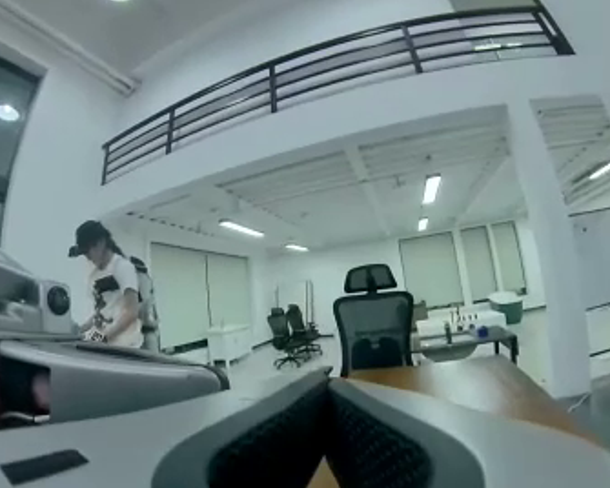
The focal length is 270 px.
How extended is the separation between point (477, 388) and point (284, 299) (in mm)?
6207

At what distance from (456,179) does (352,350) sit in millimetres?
3261

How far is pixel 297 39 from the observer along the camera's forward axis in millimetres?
2805

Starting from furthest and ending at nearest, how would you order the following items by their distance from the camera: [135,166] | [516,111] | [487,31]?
[135,166] > [487,31] > [516,111]

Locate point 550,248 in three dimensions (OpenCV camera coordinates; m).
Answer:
(1.755, 0.036, 1.529)

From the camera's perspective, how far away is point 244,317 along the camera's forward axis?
22.816 feet

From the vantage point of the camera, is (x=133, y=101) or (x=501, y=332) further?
(x=133, y=101)

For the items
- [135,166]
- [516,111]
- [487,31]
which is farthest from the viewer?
[135,166]

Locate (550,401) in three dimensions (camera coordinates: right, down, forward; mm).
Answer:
(560, 373, 440)

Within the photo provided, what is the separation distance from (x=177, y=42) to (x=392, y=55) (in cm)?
307.5

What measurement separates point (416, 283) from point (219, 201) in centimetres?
431.4

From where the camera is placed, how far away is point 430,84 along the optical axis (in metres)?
1.943

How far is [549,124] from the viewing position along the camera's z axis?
229.5cm

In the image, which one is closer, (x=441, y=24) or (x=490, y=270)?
(x=441, y=24)

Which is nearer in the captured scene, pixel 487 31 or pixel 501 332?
pixel 501 332

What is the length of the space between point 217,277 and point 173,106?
4.007 meters

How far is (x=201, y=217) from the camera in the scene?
14.893 ft

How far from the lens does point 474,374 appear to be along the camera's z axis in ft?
2.436

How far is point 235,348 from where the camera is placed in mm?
5604

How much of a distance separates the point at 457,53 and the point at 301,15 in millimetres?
1993

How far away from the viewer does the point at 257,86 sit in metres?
2.774

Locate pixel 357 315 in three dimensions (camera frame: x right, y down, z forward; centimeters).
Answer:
(33.6, 46.7, 171.7)

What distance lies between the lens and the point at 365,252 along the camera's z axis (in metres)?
6.091
